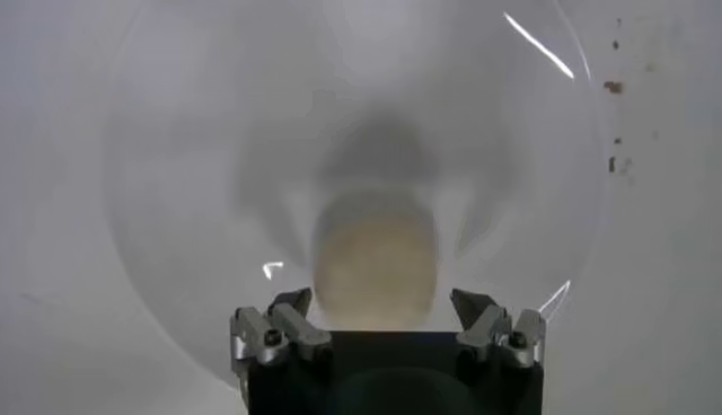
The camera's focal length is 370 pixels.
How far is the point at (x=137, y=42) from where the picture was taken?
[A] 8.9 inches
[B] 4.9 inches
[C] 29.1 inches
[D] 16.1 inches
[A]
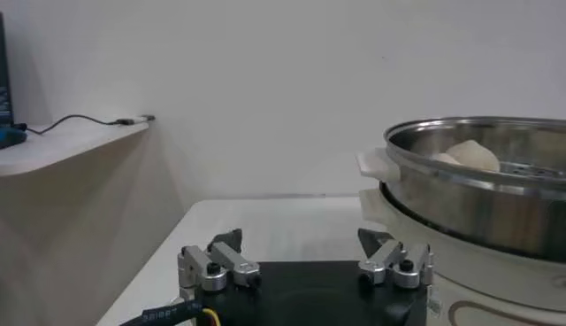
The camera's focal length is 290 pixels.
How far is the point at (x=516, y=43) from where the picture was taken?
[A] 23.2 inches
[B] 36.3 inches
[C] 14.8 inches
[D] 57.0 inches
[A]
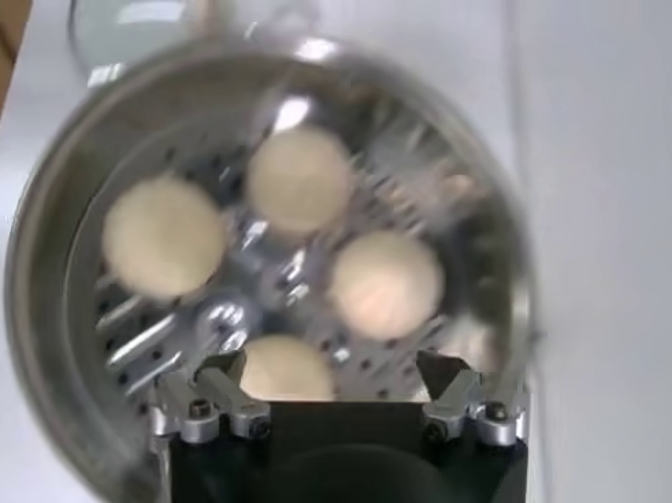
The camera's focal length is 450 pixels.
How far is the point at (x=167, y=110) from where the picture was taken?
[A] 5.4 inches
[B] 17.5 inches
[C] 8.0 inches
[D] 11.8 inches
[D]
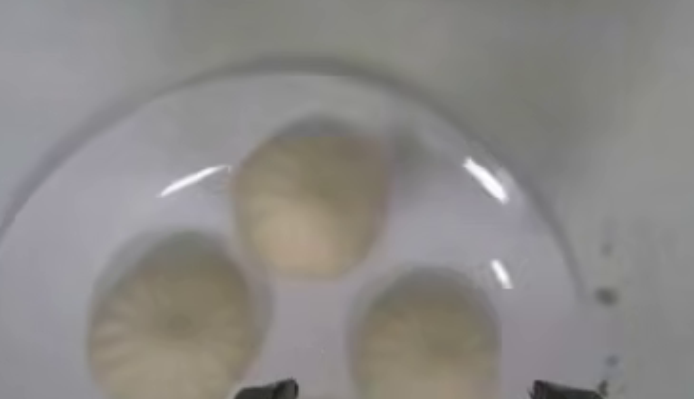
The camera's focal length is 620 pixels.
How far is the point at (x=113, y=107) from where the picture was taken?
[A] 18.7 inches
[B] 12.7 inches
[B]
